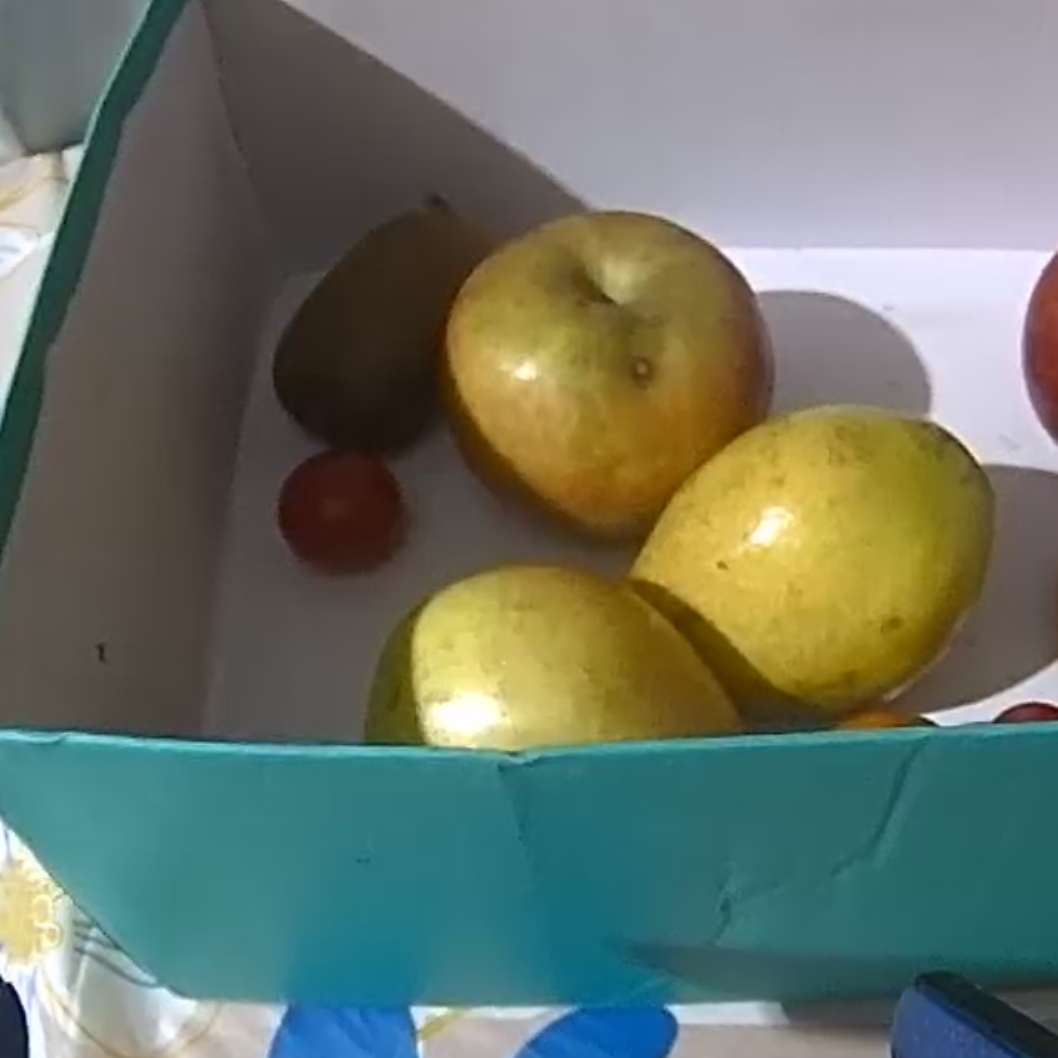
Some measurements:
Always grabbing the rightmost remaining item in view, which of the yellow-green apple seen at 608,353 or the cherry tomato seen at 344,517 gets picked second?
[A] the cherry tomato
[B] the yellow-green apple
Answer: [A]
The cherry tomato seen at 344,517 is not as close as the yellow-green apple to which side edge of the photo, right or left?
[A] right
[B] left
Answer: [A]
